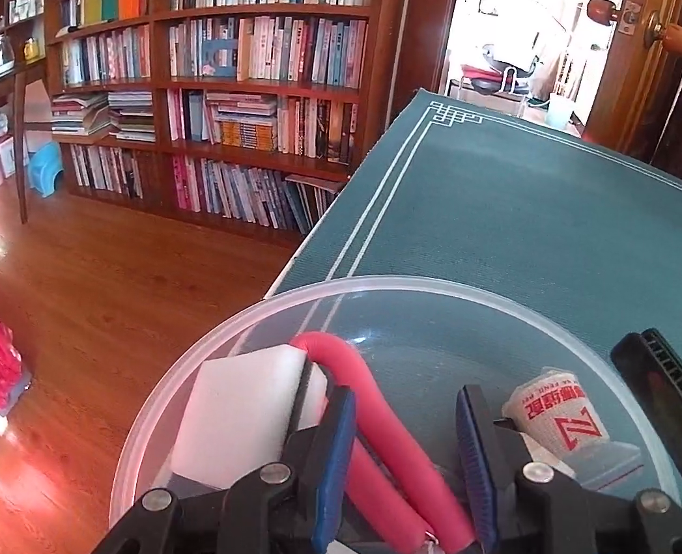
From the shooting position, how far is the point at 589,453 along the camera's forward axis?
0.397ft

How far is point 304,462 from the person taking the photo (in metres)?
0.082

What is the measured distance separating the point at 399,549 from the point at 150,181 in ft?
5.517

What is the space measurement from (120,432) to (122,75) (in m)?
1.256

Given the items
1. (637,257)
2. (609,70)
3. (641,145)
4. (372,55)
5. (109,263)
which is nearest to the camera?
(637,257)

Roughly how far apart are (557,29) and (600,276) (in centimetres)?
422.5

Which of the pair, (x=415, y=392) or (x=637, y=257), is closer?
(x=415, y=392)

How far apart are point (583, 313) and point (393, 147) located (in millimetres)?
243

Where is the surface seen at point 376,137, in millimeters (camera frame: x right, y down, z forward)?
(97, -417, 1147)

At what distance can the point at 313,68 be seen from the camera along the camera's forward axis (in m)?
1.053

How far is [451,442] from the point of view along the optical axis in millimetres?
161

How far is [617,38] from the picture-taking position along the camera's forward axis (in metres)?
0.396

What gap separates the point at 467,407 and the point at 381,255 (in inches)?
6.73

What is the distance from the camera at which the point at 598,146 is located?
0.464m

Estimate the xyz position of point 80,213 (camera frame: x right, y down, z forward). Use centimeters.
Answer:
(-121.4, -30.1, 155.1)

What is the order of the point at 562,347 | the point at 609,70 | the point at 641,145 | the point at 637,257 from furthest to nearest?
the point at 641,145, the point at 609,70, the point at 637,257, the point at 562,347

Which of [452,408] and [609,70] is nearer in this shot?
[452,408]

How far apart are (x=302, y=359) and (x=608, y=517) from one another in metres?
0.107

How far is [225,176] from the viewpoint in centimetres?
136.2

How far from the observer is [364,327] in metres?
0.194

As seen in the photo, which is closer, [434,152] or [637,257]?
[637,257]

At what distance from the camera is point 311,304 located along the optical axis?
0.182 metres

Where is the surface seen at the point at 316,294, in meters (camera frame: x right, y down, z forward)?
(-0.011, 0.008, 0.183)
